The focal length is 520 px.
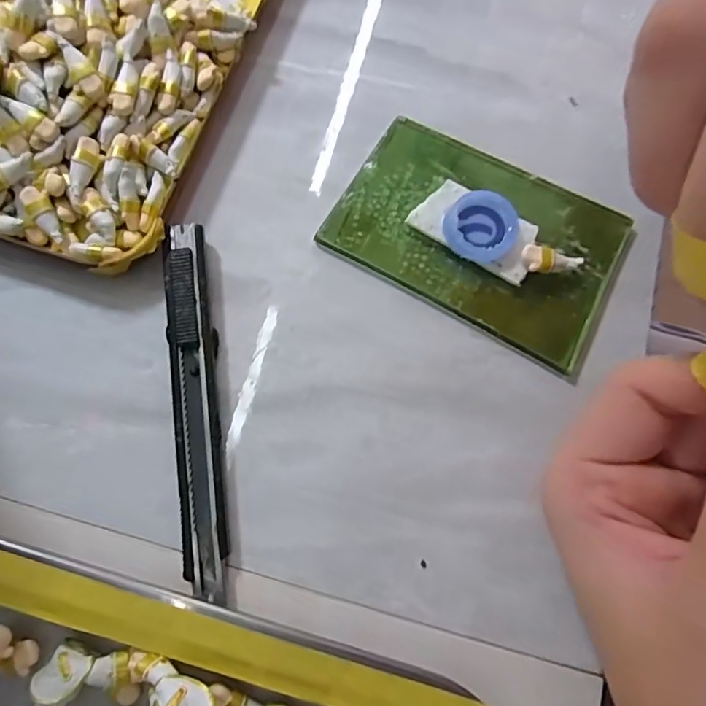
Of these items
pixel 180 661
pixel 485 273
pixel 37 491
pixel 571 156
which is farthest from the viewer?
pixel 571 156

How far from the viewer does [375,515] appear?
177 millimetres

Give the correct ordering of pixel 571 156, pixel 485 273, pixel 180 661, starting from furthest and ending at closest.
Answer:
pixel 571 156, pixel 485 273, pixel 180 661

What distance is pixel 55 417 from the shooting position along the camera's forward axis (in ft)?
0.56

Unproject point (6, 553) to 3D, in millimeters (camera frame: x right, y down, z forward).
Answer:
(-102, 59, 141)

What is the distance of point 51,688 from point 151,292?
0.423 ft

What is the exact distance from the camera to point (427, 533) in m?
0.18

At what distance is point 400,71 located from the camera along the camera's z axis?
0.23m

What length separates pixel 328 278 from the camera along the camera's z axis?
0.654ft

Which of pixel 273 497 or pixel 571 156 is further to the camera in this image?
pixel 571 156

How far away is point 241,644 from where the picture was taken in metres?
0.14

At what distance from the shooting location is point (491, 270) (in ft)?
0.66

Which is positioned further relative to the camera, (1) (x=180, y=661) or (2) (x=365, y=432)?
(2) (x=365, y=432)

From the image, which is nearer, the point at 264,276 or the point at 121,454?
the point at 121,454

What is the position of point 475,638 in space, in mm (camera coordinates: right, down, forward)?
(40, 94, 170)

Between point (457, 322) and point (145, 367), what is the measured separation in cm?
11.6

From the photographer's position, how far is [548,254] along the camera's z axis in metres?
0.20

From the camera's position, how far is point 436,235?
20.1 centimetres

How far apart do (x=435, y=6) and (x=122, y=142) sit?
15.0 cm

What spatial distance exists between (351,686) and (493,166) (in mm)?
192

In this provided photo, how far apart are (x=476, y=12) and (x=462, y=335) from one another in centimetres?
14.6

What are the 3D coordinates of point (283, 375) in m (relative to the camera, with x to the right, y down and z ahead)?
(-0.026, 0.008, 0.187)

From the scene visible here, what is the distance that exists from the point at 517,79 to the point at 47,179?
7.61 inches
